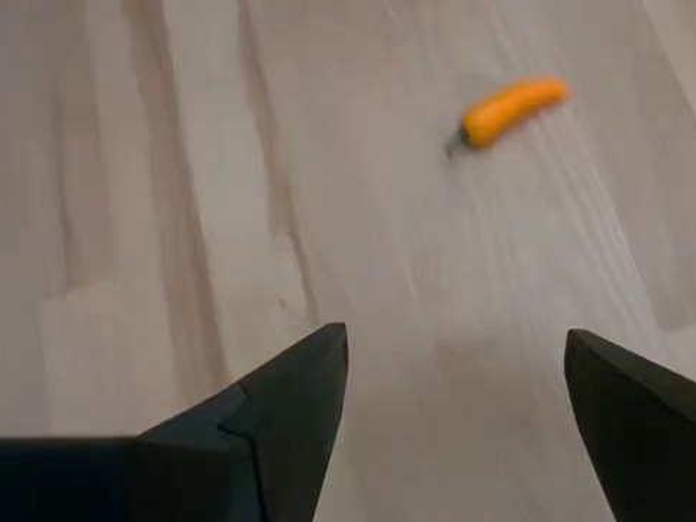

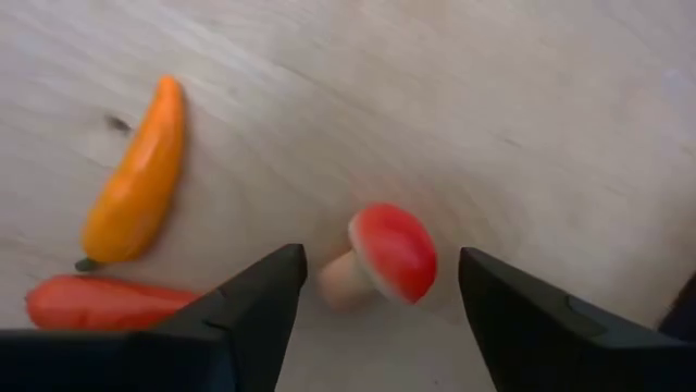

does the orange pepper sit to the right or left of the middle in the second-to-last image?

right

